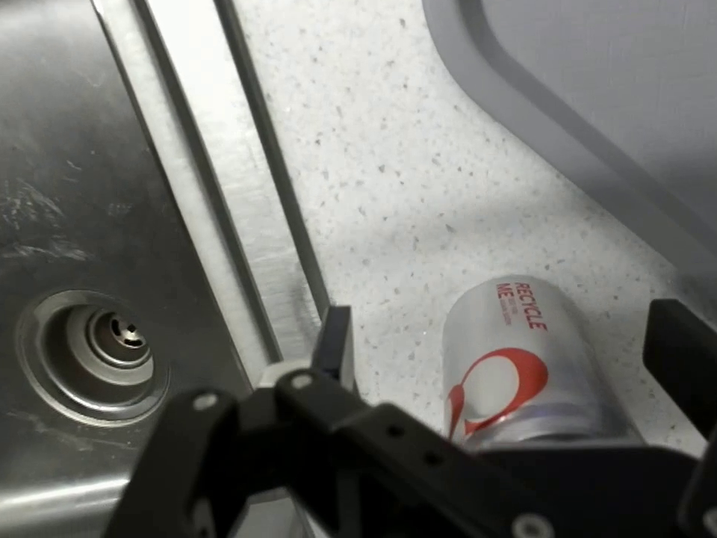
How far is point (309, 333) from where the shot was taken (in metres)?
0.244

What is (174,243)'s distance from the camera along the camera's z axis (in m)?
0.386

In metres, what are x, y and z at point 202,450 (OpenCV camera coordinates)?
(-0.026, 0.031, 0.094)

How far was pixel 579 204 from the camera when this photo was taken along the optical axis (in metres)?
0.213

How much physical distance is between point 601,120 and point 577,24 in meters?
0.035

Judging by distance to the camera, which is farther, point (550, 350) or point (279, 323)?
point (279, 323)

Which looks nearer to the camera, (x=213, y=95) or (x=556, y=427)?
(x=556, y=427)

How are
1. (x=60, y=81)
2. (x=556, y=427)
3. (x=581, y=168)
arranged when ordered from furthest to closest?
(x=60, y=81) → (x=581, y=168) → (x=556, y=427)

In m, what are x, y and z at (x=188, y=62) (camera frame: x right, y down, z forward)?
(-0.064, -0.078, 0.209)

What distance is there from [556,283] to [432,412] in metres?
0.084

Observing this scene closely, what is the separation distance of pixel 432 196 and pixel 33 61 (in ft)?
0.925

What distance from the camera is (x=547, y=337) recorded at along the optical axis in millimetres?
171

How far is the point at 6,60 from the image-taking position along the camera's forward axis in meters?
0.352

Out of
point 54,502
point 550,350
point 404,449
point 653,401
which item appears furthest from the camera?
point 54,502

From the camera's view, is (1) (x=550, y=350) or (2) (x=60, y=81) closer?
(1) (x=550, y=350)

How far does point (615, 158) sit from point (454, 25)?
0.256ft

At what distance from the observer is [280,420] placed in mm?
112

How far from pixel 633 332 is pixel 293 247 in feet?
0.497

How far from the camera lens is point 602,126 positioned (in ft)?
0.650

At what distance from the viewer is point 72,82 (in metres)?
0.351

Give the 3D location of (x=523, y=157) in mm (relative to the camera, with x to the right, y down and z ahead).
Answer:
(65, -44, 209)

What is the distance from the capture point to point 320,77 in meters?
0.208
